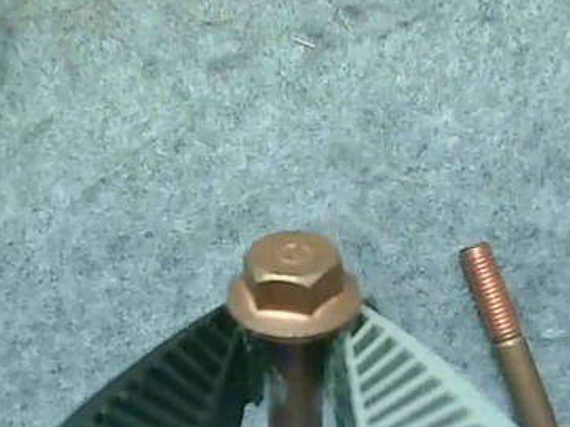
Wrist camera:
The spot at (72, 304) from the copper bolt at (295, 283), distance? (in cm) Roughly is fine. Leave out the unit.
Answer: 14
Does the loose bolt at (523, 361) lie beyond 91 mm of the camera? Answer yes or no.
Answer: Yes.
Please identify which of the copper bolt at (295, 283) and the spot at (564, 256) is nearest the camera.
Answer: copper bolt at (295, 283)
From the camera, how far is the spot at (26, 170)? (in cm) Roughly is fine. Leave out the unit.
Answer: 24
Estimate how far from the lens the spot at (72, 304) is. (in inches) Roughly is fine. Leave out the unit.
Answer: 9
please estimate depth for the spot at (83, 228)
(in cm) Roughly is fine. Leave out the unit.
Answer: 23
